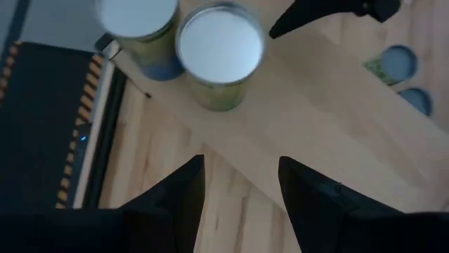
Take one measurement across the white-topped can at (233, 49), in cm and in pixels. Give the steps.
Physical span ≈ 6.6 cm
Edges: (185, 68), (264, 38)
Span in the image = √((264 - 185)² + (68 - 38)²) = 85 px
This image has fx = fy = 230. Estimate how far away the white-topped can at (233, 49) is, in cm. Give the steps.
Depth = focal length · physical span / span in the image = 230 · 6.6 / 85 = 17.9 cm
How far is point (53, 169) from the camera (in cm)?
116.8
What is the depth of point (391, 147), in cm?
26.7
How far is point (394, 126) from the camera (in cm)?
27.1
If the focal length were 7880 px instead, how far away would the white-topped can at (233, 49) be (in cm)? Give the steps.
Depth = focal length · physical span / span in the image = 7880 · 6.6 / 85 = 611.9 cm
